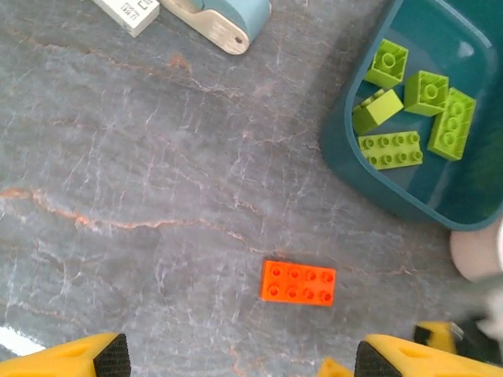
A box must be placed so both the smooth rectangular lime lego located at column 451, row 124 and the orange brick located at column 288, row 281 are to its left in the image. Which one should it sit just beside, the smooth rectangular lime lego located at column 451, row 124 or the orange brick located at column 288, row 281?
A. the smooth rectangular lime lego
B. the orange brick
A. the smooth rectangular lime lego
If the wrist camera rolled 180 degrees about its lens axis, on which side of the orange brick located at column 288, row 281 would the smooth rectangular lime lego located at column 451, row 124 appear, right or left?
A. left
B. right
A. left
